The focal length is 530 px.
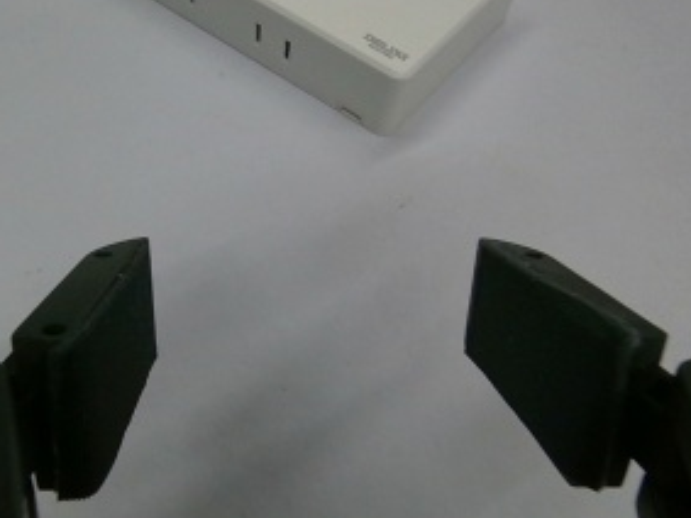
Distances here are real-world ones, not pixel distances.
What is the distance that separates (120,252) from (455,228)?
10.5 cm

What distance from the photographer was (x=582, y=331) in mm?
81

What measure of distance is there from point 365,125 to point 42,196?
0.105 meters

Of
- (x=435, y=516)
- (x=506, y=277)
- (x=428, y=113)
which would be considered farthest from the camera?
(x=428, y=113)

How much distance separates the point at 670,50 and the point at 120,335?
0.229 m

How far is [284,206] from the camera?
16.1cm

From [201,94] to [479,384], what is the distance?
0.128 metres

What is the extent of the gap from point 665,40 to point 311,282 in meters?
0.175

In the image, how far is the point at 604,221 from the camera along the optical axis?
0.175m

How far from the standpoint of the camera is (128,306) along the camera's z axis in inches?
3.30

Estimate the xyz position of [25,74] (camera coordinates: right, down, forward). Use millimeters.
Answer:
(-111, -64, 172)

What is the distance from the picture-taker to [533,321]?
90 mm

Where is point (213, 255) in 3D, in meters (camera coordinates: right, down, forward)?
(-0.038, -0.001, 0.149)

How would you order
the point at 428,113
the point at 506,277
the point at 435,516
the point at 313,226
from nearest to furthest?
the point at 506,277 → the point at 435,516 → the point at 313,226 → the point at 428,113

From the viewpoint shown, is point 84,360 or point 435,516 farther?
point 435,516

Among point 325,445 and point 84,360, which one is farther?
point 325,445

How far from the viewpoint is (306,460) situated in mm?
126

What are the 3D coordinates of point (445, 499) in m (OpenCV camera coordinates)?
(0.023, 0.057, 0.127)

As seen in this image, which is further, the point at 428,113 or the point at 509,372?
the point at 428,113

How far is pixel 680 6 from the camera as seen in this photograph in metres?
0.233

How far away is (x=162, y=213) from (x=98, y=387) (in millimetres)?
89

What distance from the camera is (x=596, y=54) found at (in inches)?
8.39

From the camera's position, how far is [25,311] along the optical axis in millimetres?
133
